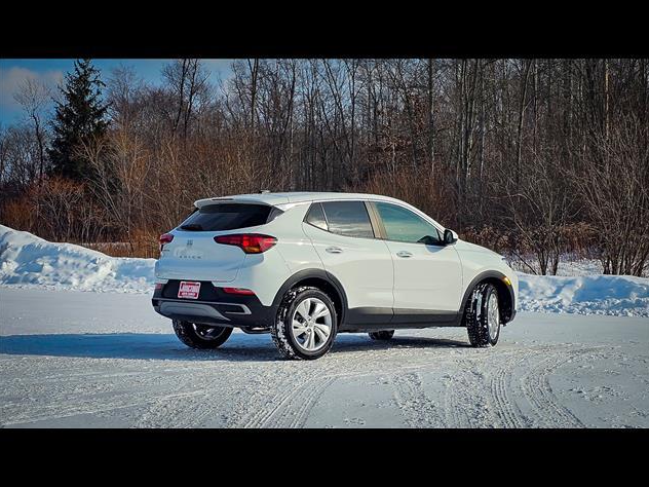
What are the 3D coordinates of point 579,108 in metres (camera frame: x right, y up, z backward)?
(8.24, 4.36, -24.05)

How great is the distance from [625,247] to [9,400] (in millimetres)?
15030

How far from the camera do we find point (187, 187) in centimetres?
2249

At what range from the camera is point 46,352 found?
8012mm

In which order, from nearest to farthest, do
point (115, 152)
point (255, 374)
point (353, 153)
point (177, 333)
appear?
point (255, 374) → point (177, 333) → point (115, 152) → point (353, 153)

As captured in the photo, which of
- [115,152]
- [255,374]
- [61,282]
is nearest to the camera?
[255,374]

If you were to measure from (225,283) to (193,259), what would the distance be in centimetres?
52

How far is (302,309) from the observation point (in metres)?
7.49

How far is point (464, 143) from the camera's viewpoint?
29.4m

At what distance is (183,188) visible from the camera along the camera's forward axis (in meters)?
22.6

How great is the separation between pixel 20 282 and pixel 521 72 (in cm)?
2258

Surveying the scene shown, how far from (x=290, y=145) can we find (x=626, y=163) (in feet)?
38.8

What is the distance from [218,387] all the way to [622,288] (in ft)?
34.6

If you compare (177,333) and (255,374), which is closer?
(255,374)

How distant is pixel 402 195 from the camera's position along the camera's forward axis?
891 inches

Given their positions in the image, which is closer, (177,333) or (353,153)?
(177,333)

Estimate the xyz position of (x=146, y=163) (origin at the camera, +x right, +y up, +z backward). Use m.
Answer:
(-5.62, 2.51, -23.52)

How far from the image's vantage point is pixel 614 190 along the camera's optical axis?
57.4 ft

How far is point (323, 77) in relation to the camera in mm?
28391

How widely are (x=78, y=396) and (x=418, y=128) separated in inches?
1053

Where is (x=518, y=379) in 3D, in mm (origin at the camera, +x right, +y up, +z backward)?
(1792, -1260, -6896)

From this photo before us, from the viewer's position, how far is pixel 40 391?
5960mm

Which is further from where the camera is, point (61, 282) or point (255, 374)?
point (61, 282)
